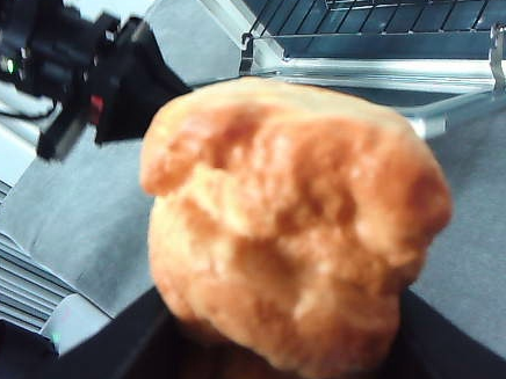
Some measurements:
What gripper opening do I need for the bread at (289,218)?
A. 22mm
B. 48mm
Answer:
B
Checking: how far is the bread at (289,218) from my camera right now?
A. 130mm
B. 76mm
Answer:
B
